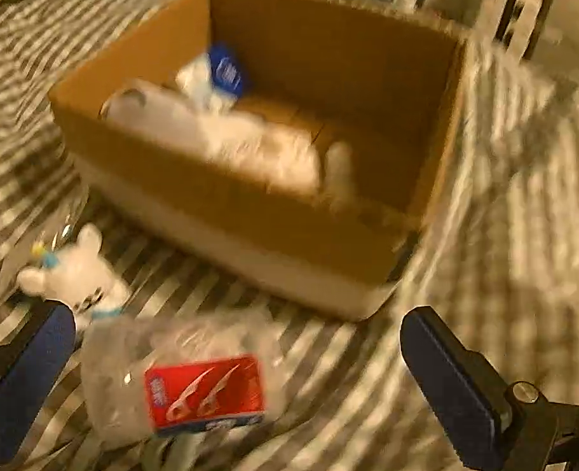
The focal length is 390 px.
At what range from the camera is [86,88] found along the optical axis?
21.4 centimetres

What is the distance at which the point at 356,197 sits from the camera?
0.950 feet

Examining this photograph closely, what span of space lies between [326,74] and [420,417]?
0.267 metres

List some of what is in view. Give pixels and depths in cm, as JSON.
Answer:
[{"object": "red label", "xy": [176, 382], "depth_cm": 15.3}, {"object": "open cardboard box", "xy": [240, 205], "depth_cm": 17.4}, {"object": "small white plush toy", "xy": [77, 267], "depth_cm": 19.4}]

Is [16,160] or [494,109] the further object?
[494,109]

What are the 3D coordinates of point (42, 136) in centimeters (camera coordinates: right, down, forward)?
(-22.3, -8.6, 29.6)

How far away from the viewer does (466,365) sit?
3.30 inches

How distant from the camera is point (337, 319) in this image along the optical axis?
0.784ft

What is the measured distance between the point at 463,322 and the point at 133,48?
0.931 ft

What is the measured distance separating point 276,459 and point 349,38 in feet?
0.940

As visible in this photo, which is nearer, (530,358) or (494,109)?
(530,358)

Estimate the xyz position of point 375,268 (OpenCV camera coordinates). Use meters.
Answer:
(0.038, 0.015, 0.171)

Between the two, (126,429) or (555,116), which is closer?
(126,429)

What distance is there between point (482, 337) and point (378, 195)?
135 mm

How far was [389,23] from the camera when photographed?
0.832 ft

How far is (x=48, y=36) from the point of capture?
1.249 feet

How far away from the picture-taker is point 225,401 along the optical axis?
0.157 meters

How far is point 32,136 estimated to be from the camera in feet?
0.954
